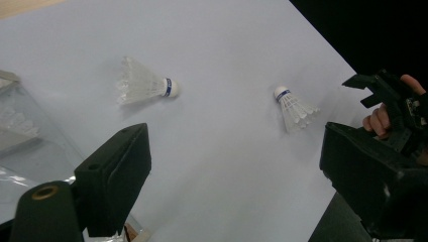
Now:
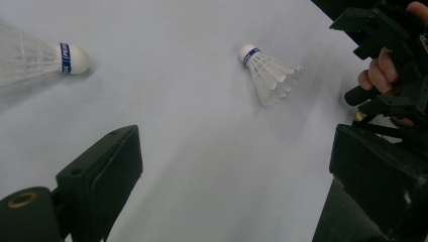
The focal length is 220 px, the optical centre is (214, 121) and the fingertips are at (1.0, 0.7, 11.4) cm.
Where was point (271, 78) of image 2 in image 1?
[295, 114]
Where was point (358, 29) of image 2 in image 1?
[363, 88]
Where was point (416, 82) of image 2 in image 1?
[399, 131]
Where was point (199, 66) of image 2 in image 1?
[245, 98]
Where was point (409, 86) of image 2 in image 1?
[395, 133]
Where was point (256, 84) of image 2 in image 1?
[284, 116]
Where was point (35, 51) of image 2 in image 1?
[154, 83]
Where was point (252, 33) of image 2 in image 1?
[286, 76]
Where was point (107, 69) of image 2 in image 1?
[188, 95]
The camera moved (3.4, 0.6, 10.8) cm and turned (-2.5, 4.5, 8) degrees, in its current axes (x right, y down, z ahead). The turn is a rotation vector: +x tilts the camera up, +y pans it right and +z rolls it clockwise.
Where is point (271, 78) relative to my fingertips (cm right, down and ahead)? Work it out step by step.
Same point in image 1: (295, 114)
Lens distortion: small
With the camera's turn undone = (295, 114) rotated by (2.5, -4.5, -8) degrees = (274, 95)
Shift in y = 95 - 78 = 17 px
Pixels from centre = 95 - 121 = -26 px
Depth = (focal length * move down - pixels from centre * move ahead) / shift = (220 * 0.6 - (-26) * 10.8) / 17 = (132 - (-280.8)) / 17 = 412.8 / 17 = 24.3 cm
Right of the camera = (x - centre x) * depth / focal length = (271 - 214) * 24.3 / 220 = 6.3 cm
Down from the camera = (y - centre y) * depth / focal length = (78 - 121) * 24.3 / 220 = -4.7 cm
From the fingertips = (right, down, depth) - fingertips = (6.3, -4.7, 24.3) - (1.0, 0.7, 11.4) = (5.3, -5.4, 12.9) cm
Between the fingers? no
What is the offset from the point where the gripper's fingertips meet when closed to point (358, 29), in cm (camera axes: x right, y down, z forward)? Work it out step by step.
Same point in image 1: (363, 88)
Lens distortion: small
With the camera's turn undone = (363, 88) rotated by (2.5, -4.5, -8) degrees = (334, 61)
Shift in y = 61 - 29 = 32 px
Pixels from centre = 61 - 121 = -60 px
Depth = (focal length * move down - pixels from centre * move ahead) / shift = (220 * 0.6 - (-60) * 10.8) / 32 = (132 - (-648)) / 32 = 780 / 32 = 24.4 cm
Right of the camera ≈ 16.2 cm
Down from the camera ≈ -10.3 cm
From the fingertips = (right, down, depth) - fingertips = (16.2, -10.3, 24.4) - (1.0, 0.7, 11.4) = (15.2, -11.0, 13.0) cm
Between the fingers? no
